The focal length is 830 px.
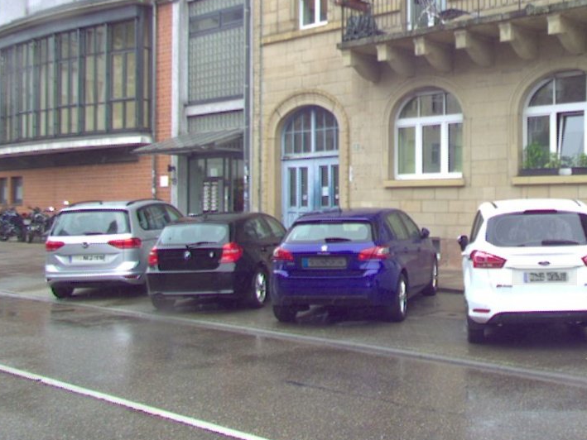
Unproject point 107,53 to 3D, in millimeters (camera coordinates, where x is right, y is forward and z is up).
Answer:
(-5534, 25852, 4938)

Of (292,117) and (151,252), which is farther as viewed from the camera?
(292,117)

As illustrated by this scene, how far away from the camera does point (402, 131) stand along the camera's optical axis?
17999 millimetres

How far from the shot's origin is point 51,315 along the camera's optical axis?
13.5 meters

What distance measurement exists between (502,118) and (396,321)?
621cm

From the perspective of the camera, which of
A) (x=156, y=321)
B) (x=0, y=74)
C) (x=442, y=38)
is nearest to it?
(x=156, y=321)

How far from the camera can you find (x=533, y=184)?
584 inches

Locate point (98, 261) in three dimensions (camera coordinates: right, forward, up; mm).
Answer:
(-3179, 14325, -663)

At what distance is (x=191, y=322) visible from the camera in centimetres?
1199

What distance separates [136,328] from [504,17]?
8.21 meters

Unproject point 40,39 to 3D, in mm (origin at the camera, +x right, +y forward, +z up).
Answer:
(-8166, 28236, 5793)

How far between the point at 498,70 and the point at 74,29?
15832mm

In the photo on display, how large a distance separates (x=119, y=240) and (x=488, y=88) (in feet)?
24.0

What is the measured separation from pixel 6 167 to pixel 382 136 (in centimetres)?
1974

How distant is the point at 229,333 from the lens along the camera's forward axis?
1102 centimetres

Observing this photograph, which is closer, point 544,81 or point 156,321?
point 156,321

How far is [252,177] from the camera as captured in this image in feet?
71.4

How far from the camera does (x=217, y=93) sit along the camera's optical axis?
2356cm

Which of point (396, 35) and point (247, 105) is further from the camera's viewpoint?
point (247, 105)

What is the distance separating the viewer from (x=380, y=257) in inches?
410

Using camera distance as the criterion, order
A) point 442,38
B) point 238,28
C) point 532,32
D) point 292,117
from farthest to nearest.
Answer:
point 238,28, point 292,117, point 442,38, point 532,32

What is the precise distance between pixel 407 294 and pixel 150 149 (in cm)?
1416

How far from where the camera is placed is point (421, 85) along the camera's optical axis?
55.5 ft
